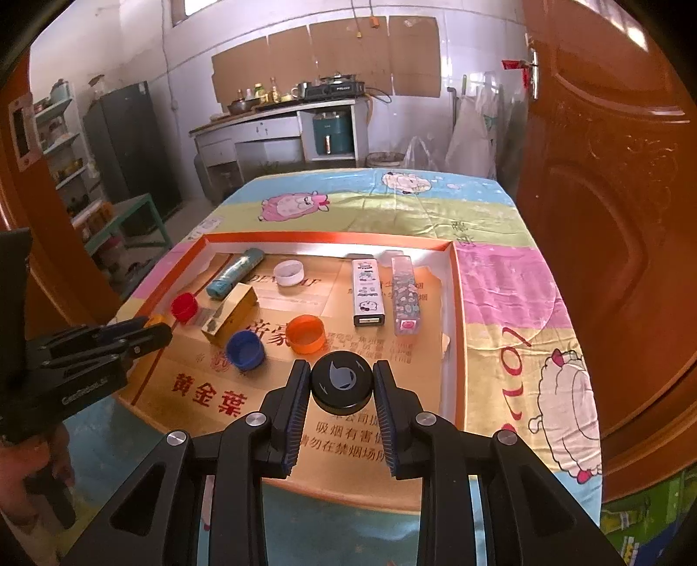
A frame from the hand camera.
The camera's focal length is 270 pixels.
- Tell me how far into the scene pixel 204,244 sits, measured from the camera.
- Roughly 31.3 centimeters.
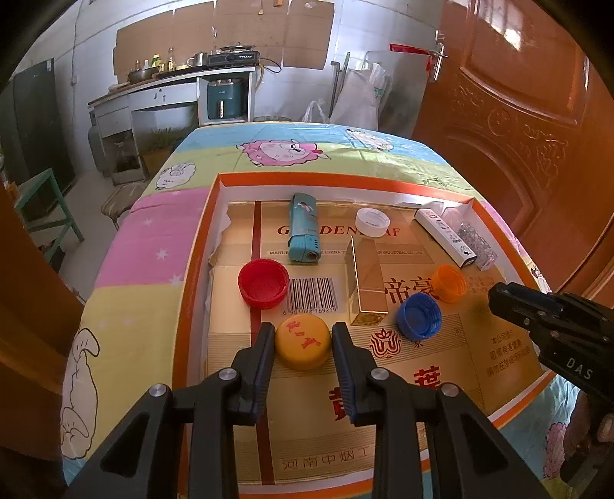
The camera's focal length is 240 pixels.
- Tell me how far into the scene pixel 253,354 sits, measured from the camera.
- Roughly 9.3 centimeters.
